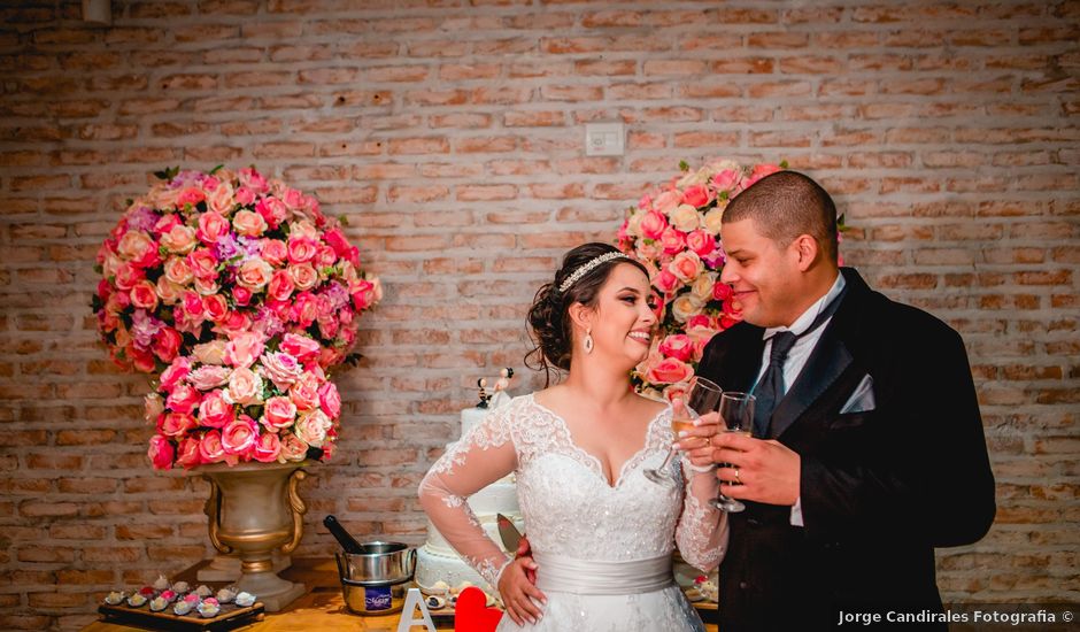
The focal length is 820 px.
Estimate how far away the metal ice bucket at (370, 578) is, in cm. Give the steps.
Endpoints: (334, 559), (416, 559)
True size ≈ 28.3 cm
Apparent size = 416 - 334 = 82 px
Distance from the camera = focal length × true size / apparent size = 820 × 28.3 / 82 = 283.0 cm
